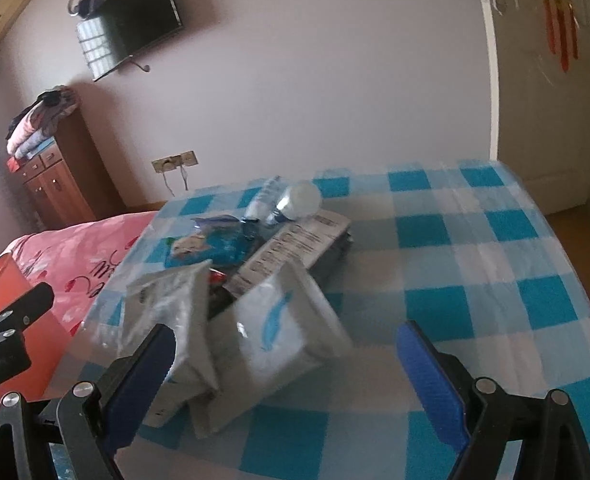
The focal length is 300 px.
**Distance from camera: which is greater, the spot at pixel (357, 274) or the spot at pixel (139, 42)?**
the spot at pixel (139, 42)

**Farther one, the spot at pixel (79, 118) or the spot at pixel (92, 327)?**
the spot at pixel (79, 118)

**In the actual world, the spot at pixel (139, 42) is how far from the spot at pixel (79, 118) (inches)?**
32.3 in

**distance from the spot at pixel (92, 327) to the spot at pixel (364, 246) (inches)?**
13.7 in

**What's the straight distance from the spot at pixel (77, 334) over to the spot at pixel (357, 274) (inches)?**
14.0 in

